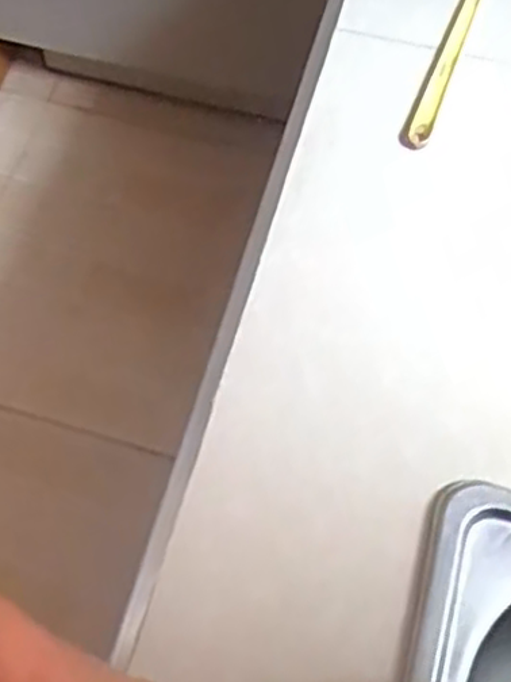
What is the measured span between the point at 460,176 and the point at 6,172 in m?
1.055

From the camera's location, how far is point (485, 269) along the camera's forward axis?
698mm

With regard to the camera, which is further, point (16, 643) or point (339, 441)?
point (339, 441)

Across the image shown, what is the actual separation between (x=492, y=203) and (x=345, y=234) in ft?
0.413

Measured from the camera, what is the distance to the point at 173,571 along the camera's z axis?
0.600 m

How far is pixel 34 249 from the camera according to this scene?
1517 millimetres

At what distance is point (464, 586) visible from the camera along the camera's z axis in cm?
59.0

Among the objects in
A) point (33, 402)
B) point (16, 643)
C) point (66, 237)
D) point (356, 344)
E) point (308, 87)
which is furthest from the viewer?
point (66, 237)

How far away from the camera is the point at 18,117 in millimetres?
1576

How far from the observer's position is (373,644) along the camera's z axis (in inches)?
22.73

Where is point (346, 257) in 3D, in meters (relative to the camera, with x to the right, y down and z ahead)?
(0.072, -0.066, 0.696)

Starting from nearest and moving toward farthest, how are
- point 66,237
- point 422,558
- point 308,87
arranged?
point 422,558, point 308,87, point 66,237

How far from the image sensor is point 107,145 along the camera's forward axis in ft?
5.224

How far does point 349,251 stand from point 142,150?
0.982 metres

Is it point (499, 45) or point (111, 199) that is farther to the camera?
point (111, 199)

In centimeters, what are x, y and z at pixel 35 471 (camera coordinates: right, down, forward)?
(-33.2, 19.6, 133.1)

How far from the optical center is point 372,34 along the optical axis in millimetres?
784

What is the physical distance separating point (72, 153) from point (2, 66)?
19.8cm

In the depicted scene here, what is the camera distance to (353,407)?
25.73 inches

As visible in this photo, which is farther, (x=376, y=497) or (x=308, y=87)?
(x=308, y=87)

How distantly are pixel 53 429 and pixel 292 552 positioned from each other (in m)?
0.808

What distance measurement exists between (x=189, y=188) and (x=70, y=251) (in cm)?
24.5

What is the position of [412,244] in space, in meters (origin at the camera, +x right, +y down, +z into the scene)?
(0.126, -0.078, 0.704)
